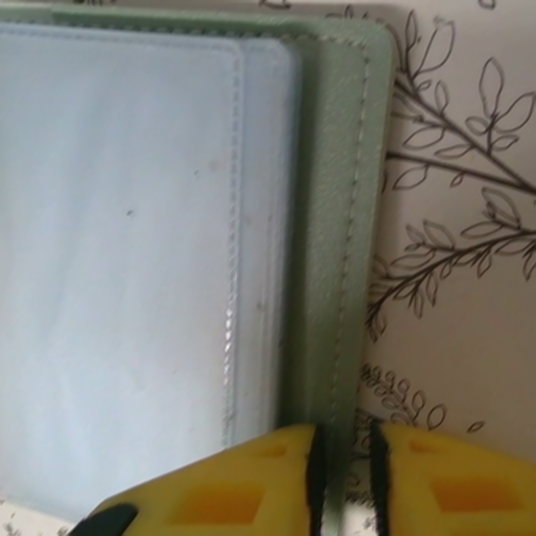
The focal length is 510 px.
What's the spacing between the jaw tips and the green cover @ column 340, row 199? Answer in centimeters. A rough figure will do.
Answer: around 5 centimeters
